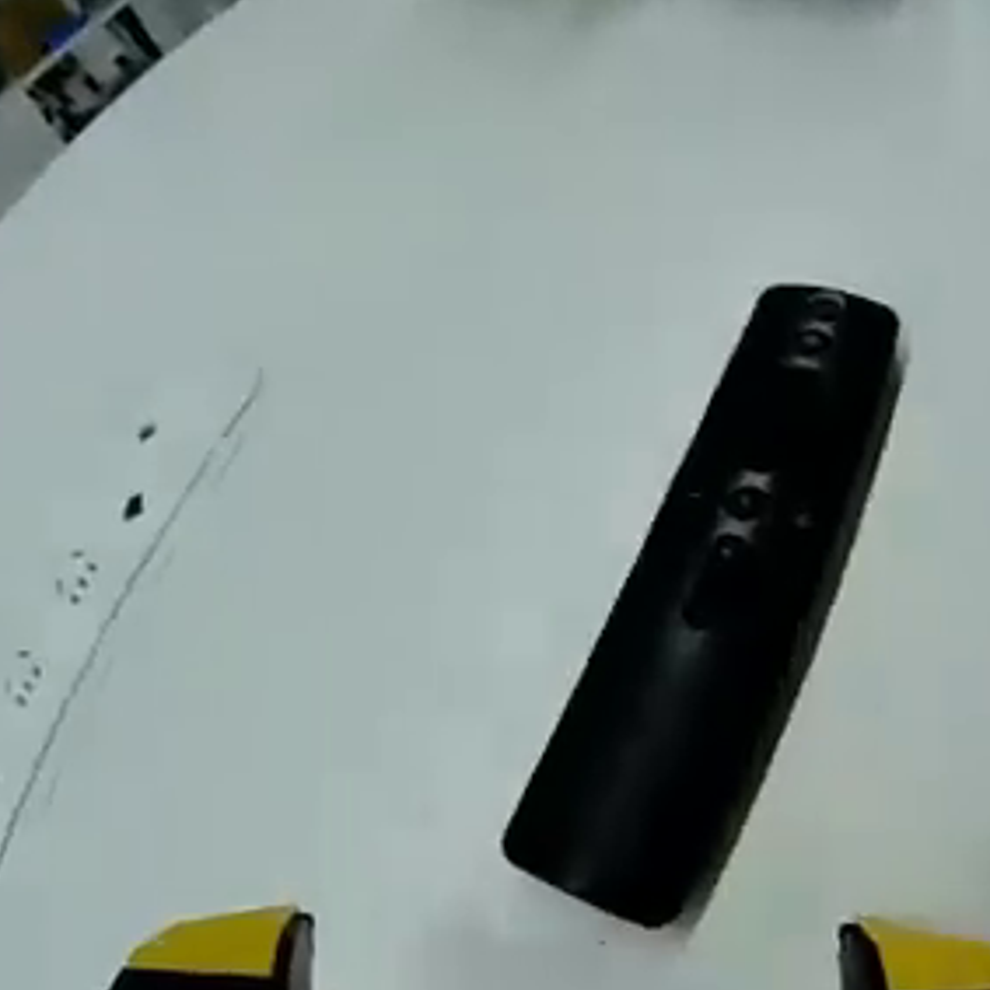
- true width of the long black remote control located at (645, 781): 4.2 cm
- the long black remote control located at (645, 781) camera range: 13.8 cm
